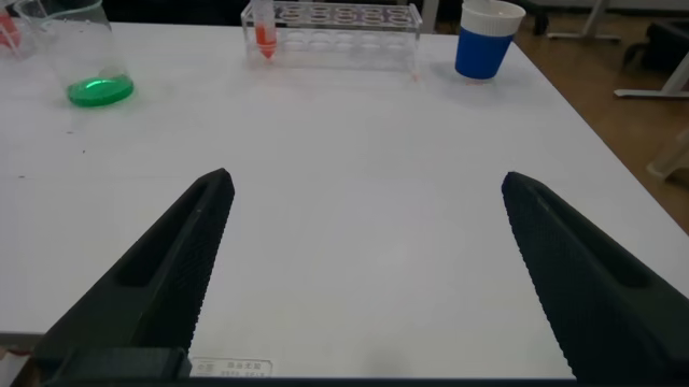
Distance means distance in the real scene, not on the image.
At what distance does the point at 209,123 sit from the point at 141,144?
0.245 ft

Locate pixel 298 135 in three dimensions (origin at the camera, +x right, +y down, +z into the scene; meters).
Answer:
(-0.048, -0.069, 0.390)

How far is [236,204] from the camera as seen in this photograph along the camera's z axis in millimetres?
312

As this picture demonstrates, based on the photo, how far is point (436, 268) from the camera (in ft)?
0.891

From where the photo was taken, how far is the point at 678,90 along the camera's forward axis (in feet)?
6.361

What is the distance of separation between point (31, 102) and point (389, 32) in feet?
1.535

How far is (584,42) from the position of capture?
2605 mm

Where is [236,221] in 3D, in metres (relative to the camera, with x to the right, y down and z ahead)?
(-0.090, 0.021, 0.298)

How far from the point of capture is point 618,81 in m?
2.155

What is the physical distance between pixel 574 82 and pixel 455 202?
2.349 metres

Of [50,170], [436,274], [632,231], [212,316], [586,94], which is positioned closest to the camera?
[212,316]

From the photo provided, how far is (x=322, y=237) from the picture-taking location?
0.290m

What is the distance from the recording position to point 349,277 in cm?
26.3

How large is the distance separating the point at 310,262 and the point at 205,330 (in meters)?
0.086

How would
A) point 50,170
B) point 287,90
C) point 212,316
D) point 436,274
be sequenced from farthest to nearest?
point 287,90, point 50,170, point 436,274, point 212,316

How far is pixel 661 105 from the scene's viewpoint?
6.370 feet

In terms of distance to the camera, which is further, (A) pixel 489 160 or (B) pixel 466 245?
(A) pixel 489 160

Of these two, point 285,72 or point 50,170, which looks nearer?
point 50,170

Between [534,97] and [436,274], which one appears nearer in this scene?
[436,274]

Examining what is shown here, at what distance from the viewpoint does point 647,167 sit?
1.509 metres

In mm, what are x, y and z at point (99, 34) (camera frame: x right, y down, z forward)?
(-265, -178, 379)

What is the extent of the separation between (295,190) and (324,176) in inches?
1.32

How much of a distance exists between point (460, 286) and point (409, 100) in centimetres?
27.1
